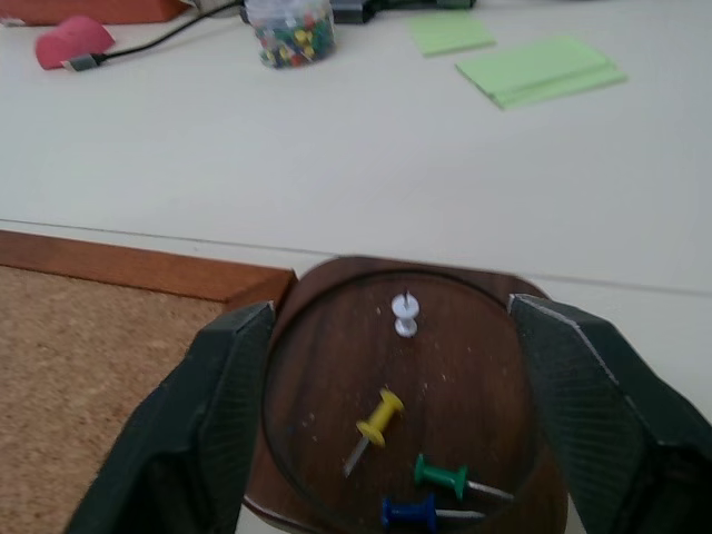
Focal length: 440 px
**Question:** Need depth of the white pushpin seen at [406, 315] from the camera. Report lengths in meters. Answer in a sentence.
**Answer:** The white pushpin seen at [406, 315] appears at a camera distance of 0.16 m.

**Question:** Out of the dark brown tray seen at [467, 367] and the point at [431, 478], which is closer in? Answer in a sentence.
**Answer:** Weighing the dark brown tray seen at [467, 367] against the point at [431, 478] for camera distance, the nearer is the point at [431, 478].

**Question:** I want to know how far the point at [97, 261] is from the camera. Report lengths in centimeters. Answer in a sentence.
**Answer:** Along the camera's viewing axis, the point at [97, 261] is 20 cm out.

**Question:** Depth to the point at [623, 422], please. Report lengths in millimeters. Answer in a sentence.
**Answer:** Looking through the camera, the point at [623, 422] is about 62 mm away.

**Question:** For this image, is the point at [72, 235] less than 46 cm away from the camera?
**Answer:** yes

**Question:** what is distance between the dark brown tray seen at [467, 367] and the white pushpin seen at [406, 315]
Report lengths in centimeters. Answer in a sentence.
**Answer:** Measured in 3D, the distance from the dark brown tray seen at [467, 367] to the white pushpin seen at [406, 315] is 3 cm.

